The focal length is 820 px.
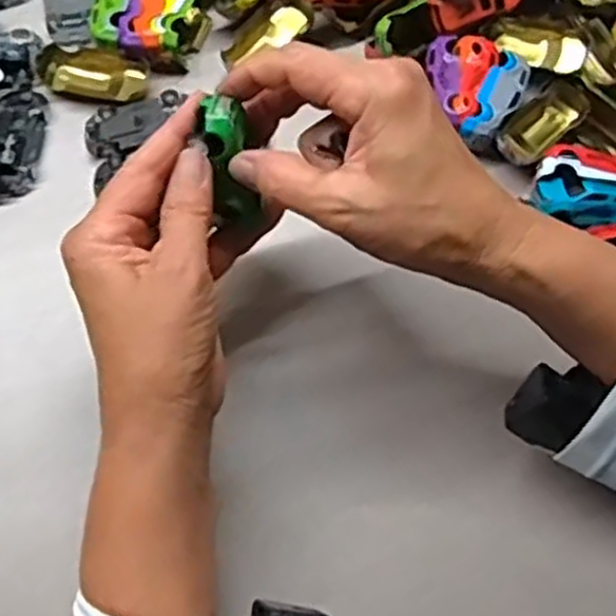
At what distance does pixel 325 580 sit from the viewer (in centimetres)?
39.0

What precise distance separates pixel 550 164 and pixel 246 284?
0.18 meters

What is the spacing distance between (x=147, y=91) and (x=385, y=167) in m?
0.22

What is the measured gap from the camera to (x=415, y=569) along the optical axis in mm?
399

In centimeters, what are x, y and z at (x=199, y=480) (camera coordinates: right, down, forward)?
(-4.5, 7.1, 34.5)

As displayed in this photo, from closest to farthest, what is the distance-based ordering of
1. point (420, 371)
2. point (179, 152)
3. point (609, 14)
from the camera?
1. point (179, 152)
2. point (420, 371)
3. point (609, 14)

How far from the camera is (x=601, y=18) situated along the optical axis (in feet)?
1.67

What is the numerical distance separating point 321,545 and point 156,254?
0.531 ft

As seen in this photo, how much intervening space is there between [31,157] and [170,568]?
255 mm

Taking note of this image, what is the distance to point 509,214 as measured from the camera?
333mm

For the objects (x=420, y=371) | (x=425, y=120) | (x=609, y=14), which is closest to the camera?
(x=425, y=120)

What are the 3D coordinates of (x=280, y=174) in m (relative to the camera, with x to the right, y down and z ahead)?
(-0.012, -0.055, 0.336)

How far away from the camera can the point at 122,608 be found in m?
0.32

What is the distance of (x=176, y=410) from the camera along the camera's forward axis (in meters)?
0.33

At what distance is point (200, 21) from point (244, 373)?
231mm

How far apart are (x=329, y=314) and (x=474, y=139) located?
0.13 meters

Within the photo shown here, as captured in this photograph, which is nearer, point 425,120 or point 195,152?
point 425,120

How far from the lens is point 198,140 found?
13.84 inches

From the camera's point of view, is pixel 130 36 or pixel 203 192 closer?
pixel 203 192

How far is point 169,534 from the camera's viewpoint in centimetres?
32.5

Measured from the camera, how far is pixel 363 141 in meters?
0.32

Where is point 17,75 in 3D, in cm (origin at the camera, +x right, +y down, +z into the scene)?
(-17.2, -13.8, 47.7)
